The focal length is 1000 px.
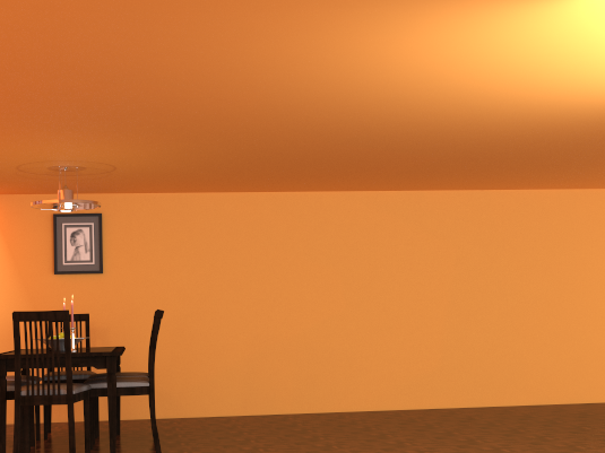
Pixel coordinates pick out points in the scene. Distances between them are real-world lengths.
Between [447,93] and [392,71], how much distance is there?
512 millimetres

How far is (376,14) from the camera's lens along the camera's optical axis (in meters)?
3.32

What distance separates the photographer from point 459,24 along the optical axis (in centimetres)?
347

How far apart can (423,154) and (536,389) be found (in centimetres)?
271

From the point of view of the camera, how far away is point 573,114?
5110 millimetres

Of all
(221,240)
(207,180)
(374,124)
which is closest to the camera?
(374,124)

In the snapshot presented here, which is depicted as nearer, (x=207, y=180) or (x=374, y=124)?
(x=374, y=124)

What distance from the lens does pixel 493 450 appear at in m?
5.36

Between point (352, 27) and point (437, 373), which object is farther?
point (437, 373)

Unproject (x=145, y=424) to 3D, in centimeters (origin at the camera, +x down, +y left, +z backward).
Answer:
(142, 113, -709)

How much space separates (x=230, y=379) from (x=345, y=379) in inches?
35.2

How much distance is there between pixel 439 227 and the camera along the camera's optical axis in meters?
7.96

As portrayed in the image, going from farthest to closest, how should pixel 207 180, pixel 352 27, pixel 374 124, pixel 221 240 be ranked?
pixel 221 240, pixel 207 180, pixel 374 124, pixel 352 27

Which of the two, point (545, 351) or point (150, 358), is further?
point (545, 351)

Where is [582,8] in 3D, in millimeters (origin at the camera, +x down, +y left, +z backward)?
(-708, -910, -3346)

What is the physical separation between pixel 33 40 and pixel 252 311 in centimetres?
442

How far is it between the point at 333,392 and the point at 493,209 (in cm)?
194

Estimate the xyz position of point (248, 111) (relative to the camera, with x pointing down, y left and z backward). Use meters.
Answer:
(-0.54, 0.26, -4.76)

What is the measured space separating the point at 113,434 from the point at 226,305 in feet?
8.02

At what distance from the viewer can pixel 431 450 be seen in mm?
5400

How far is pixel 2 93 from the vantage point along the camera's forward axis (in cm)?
423

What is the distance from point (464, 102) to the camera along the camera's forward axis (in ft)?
15.5

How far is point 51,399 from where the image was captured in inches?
195
